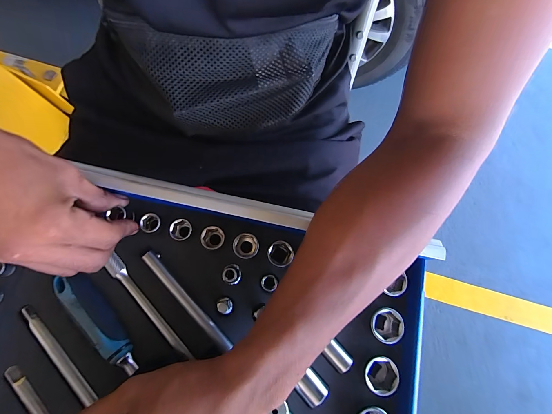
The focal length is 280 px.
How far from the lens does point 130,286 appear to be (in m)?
0.28

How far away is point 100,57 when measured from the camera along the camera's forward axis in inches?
14.18

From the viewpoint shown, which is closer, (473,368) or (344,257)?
(344,257)

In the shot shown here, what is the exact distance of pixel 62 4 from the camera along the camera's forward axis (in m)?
1.03

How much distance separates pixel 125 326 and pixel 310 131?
1.003ft

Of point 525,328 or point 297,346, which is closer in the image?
point 297,346

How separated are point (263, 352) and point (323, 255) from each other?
0.08 metres

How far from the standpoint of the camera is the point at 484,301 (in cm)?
124.6

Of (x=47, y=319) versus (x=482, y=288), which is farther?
(x=482, y=288)

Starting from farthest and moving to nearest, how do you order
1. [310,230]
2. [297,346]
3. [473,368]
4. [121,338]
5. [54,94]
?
[473,368] → [54,94] → [121,338] → [310,230] → [297,346]

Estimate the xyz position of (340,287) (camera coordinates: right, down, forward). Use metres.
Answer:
(0.048, 0.060, 0.206)

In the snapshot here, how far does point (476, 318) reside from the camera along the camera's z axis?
1.25 m

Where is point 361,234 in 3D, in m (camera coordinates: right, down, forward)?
(0.063, 0.020, 0.205)

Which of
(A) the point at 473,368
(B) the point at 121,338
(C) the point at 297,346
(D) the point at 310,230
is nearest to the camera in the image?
(C) the point at 297,346

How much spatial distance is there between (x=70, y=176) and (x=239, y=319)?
197mm

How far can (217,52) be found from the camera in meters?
0.27

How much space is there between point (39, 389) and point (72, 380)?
32 mm

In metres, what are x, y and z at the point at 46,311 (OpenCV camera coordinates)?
(-0.226, 0.103, 0.272)

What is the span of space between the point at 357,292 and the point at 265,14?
230 millimetres

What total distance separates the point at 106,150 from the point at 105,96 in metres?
0.07

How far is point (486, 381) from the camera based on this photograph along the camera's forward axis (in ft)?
4.12

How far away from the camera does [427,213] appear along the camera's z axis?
204 mm

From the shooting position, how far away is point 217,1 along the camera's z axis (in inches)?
8.38
